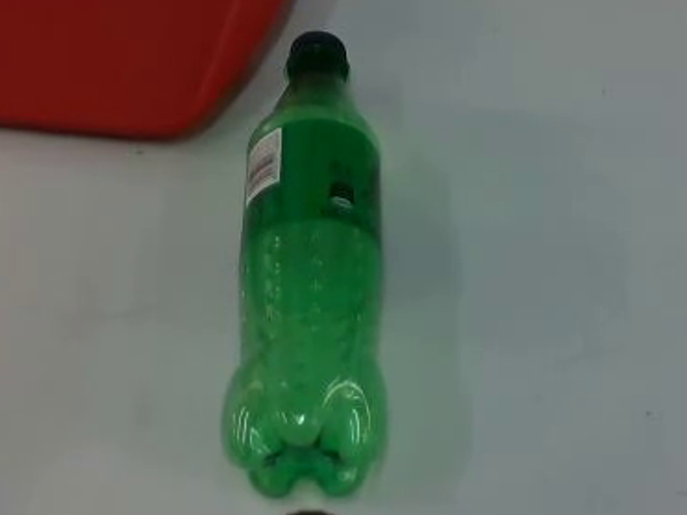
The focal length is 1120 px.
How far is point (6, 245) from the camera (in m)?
0.525
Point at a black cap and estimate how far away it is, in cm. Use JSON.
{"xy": [317, 52], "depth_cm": 54.6}
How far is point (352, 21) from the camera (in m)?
0.630
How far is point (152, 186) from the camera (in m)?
0.550
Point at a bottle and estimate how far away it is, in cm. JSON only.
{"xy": [306, 399], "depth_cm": 40.8}
